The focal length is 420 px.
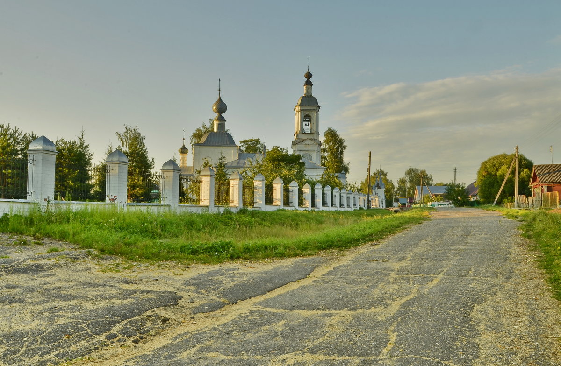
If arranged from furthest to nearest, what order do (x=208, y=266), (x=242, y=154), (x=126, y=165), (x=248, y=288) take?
(x=242, y=154) → (x=126, y=165) → (x=208, y=266) → (x=248, y=288)

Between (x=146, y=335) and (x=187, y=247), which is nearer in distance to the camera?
(x=146, y=335)

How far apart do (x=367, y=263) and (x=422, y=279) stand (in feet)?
6.24

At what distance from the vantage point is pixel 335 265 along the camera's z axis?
8180mm

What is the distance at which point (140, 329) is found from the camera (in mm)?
4434

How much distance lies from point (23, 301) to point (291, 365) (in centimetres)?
364

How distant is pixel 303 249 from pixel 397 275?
3.66 metres

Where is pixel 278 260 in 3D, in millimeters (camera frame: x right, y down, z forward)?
(-35, 1649, 8992)

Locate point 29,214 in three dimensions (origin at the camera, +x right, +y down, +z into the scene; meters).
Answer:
(-6.36, 0.80, 10.69)

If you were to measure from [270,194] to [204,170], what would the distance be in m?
6.89

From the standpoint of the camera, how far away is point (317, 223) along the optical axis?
19.8 meters

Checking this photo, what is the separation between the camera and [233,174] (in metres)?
18.9

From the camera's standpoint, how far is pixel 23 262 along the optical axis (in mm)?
7109

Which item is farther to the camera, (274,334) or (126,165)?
(126,165)

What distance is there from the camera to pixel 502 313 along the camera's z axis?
4562 mm

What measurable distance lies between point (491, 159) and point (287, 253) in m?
54.5

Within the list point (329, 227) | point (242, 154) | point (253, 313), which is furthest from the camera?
point (242, 154)

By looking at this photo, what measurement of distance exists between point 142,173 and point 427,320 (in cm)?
1242

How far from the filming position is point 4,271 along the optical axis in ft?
21.3

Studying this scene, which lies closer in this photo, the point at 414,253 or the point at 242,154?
the point at 414,253

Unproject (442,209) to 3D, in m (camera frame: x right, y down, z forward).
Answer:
(16.10, 2.67, 41.94)

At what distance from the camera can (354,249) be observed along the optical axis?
10562 mm

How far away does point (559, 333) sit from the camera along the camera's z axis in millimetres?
3965
